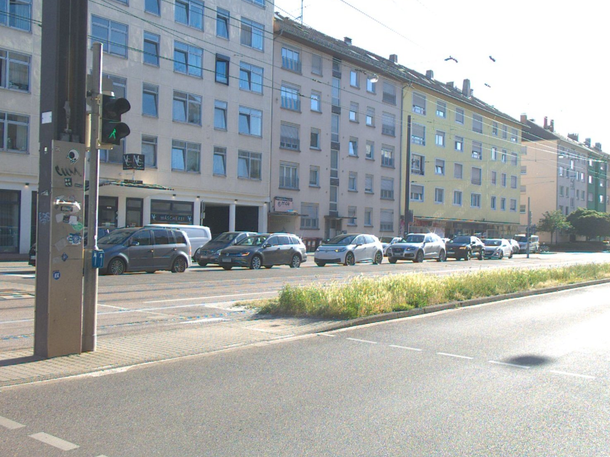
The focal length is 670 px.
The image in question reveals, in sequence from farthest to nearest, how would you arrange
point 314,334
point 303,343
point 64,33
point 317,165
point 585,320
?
point 317,165 > point 585,320 > point 314,334 > point 303,343 > point 64,33

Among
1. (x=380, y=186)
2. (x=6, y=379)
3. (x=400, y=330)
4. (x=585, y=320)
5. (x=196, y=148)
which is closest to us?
(x=6, y=379)

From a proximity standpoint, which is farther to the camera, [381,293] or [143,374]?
[381,293]

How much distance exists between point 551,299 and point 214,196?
1155 inches

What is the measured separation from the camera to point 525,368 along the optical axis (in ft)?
25.2

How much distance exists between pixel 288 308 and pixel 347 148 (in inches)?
1744

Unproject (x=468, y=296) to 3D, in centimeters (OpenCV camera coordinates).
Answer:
(352, 139, 1447)

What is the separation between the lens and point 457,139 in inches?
2827

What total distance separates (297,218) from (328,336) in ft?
133

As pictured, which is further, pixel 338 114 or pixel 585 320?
pixel 338 114

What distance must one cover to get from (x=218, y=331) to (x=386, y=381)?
3420 mm

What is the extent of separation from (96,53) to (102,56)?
73 mm

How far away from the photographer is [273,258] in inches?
1090

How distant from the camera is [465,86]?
263 ft

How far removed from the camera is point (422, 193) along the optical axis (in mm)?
65810

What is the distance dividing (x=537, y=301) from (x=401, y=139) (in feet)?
157

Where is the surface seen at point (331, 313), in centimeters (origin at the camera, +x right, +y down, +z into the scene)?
(43, 133, 1097)

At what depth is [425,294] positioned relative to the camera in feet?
43.7

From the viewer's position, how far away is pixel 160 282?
59.2 ft

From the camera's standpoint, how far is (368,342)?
8927mm

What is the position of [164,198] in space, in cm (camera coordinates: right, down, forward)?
(-836, -168, 3961)

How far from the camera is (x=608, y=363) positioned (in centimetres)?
818

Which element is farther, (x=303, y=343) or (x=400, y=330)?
(x=400, y=330)
